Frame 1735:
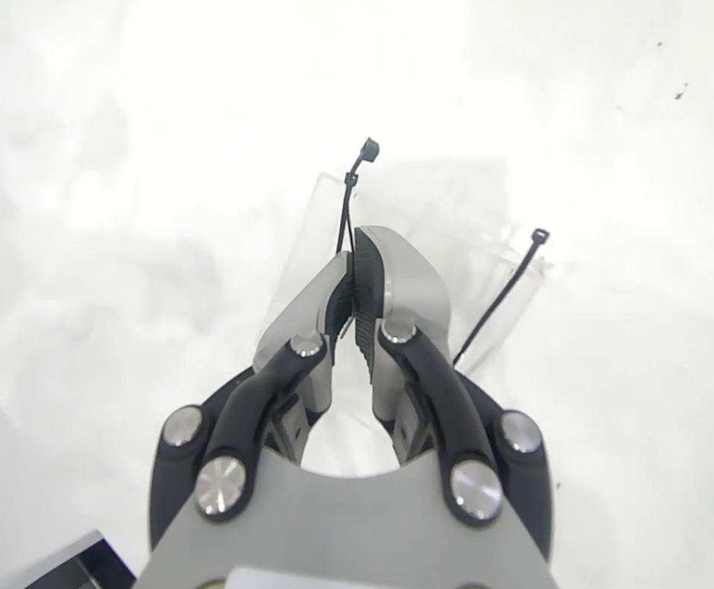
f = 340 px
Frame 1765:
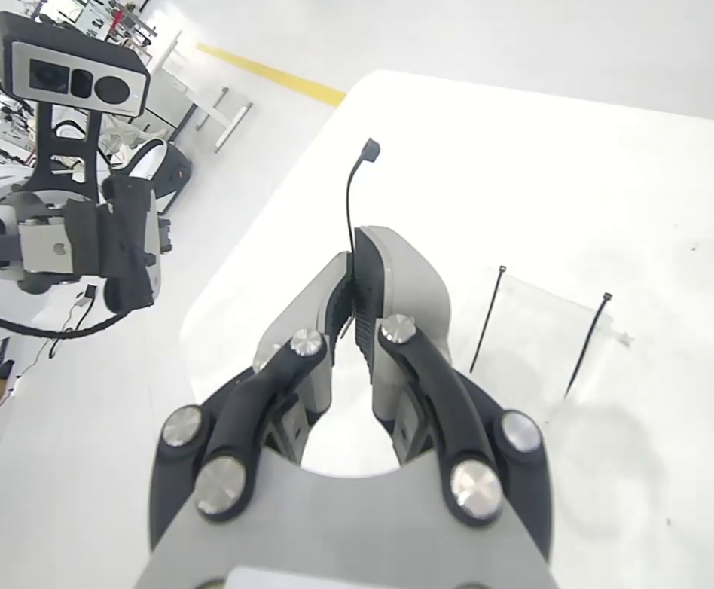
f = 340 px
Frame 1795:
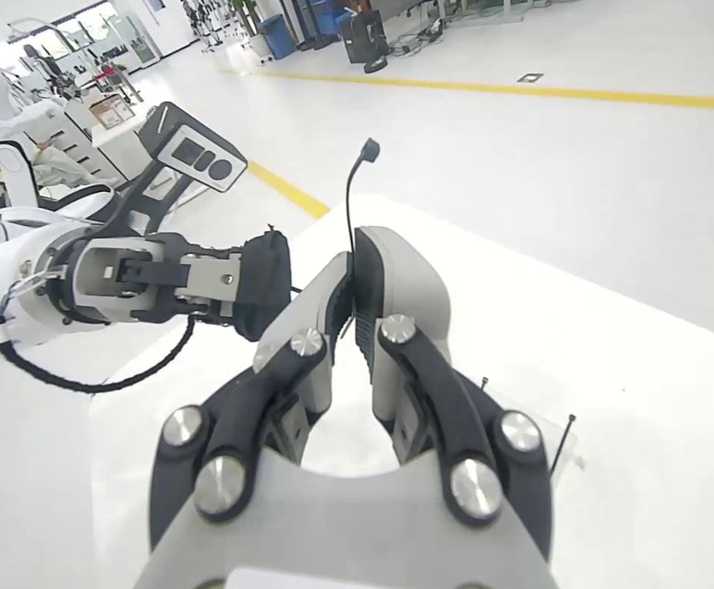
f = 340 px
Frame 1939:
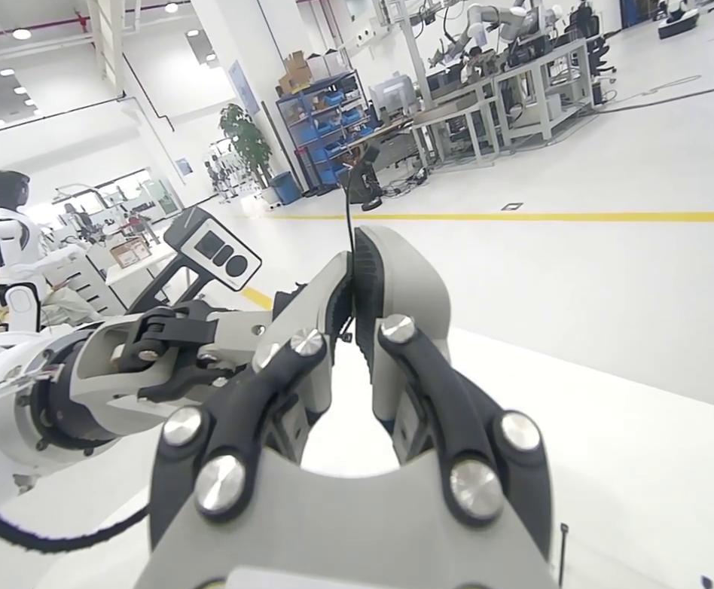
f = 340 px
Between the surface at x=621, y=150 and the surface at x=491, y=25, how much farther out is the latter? 0.415 metres
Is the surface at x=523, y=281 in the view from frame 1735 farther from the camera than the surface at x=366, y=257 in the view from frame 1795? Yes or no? yes
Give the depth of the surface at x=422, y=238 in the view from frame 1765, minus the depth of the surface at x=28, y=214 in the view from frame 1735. 0.114 metres
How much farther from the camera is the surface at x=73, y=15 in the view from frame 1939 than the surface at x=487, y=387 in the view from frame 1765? 4.786 metres
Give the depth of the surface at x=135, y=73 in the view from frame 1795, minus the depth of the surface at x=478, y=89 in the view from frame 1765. 4.606 metres
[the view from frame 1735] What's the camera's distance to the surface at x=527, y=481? 0.070 metres
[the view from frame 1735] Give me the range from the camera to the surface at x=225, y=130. 0.189 metres
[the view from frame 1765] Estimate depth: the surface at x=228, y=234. 1.999 metres
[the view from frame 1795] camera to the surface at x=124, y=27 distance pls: 4.689 metres
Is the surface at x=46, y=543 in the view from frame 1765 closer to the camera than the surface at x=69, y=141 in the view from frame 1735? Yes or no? no
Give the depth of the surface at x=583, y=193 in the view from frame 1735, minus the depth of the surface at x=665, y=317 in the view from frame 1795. -0.215 metres
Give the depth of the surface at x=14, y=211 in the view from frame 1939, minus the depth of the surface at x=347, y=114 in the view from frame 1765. 1.478 metres
